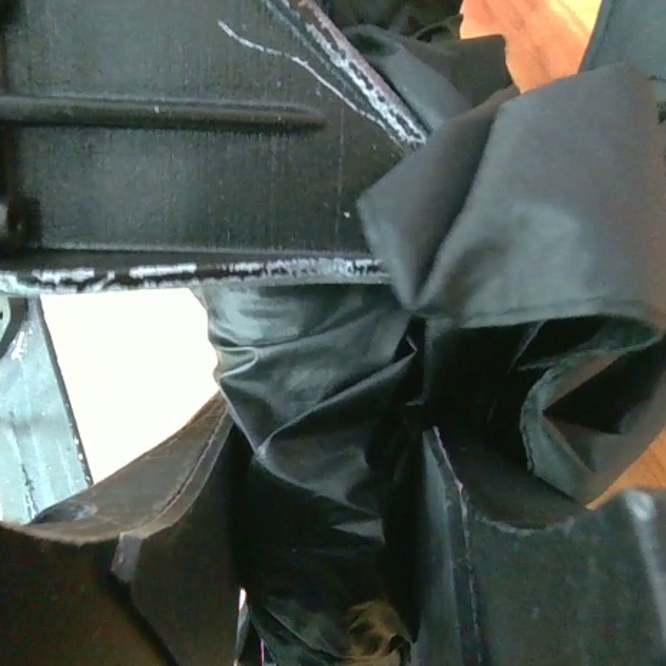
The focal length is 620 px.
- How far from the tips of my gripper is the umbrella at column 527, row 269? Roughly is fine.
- 0.08 m
